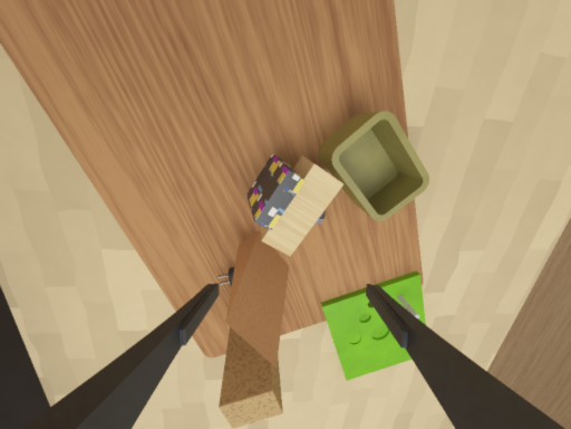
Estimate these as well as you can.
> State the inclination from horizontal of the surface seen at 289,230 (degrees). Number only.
0
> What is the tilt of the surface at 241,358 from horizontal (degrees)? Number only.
90
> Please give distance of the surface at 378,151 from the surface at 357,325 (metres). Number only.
0.327
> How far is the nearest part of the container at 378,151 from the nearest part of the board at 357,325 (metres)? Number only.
0.164
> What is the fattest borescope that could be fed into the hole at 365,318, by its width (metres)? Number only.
0.024
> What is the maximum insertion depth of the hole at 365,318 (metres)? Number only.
0.006
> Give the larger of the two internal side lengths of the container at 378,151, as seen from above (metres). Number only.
0.104
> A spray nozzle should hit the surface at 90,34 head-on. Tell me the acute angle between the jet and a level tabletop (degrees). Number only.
90
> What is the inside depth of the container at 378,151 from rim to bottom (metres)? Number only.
0.059
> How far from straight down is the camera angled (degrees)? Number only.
22
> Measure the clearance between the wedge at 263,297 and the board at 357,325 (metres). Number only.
0.103
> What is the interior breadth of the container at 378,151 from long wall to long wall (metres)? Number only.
0.071
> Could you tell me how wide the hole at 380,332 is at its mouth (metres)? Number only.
0.038
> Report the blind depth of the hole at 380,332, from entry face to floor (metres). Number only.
0.005
